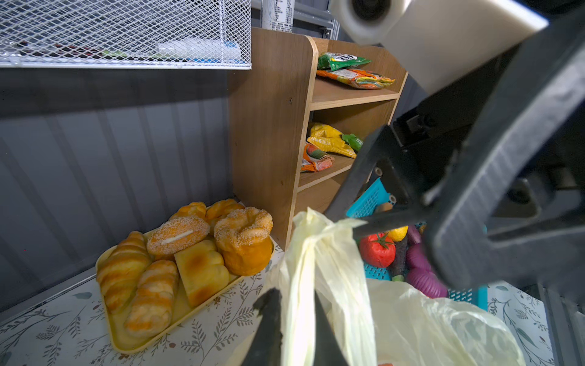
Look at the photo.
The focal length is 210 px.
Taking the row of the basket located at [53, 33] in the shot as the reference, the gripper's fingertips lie below it.
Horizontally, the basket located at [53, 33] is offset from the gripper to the left.
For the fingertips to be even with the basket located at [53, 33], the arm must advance 18.6 cm.
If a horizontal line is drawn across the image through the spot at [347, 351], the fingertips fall above it.
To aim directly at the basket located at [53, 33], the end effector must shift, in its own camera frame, up.
